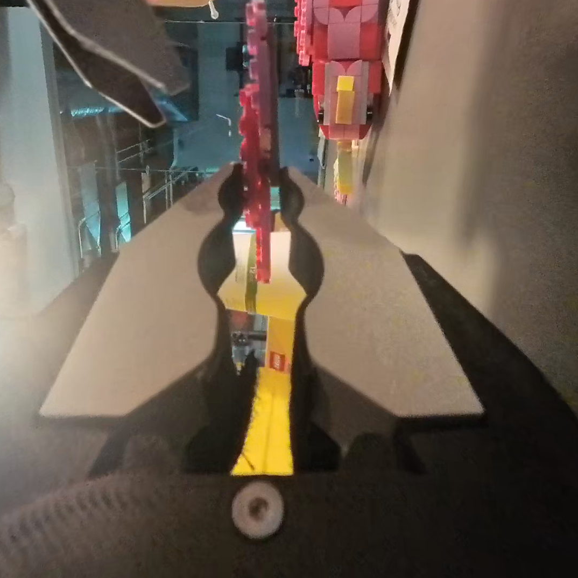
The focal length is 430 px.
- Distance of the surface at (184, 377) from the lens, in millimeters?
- 71 mm
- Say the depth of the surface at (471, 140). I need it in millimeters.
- 107 mm
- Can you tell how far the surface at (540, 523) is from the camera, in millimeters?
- 60 mm
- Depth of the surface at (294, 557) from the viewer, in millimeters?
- 52 mm
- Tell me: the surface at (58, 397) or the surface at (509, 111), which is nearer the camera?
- The surface at (58, 397)
